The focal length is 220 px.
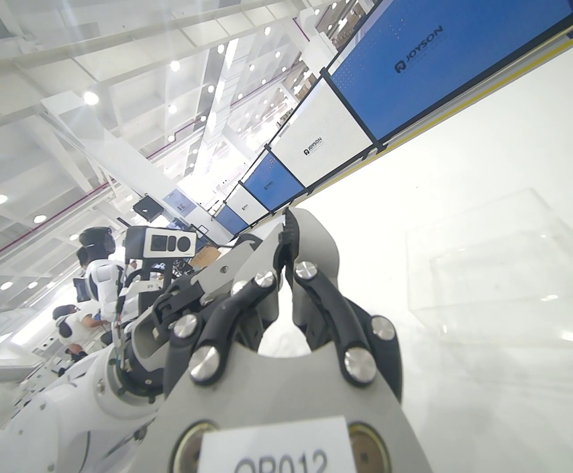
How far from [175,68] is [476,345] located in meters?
7.180

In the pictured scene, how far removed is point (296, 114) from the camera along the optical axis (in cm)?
250.1

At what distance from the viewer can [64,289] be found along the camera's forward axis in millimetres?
5945

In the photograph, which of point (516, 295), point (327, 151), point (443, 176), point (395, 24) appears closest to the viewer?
point (516, 295)

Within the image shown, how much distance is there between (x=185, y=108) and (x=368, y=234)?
25.303 feet

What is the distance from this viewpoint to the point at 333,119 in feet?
7.663

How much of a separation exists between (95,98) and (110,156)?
1.311m

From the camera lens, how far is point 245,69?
6543mm

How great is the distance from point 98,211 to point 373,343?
8.868 m

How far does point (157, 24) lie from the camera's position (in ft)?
15.117

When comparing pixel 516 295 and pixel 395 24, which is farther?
pixel 395 24

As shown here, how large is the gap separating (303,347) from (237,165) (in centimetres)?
762.4

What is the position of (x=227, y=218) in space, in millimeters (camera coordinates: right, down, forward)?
(-1484, -183, 4830)

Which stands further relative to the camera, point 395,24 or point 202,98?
point 202,98

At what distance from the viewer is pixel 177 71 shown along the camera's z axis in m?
5.314

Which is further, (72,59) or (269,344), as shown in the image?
(72,59)

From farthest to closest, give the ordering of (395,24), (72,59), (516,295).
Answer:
(72,59) > (395,24) > (516,295)

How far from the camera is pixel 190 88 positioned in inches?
234.49

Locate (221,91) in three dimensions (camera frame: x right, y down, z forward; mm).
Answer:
(-2184, -4278, 6366)

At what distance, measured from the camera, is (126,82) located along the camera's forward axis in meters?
4.740

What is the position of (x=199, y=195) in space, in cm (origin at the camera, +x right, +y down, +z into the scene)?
(-305.9, -103.1, 679.3)

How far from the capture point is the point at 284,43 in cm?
679.6

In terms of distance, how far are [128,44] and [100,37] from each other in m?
0.480
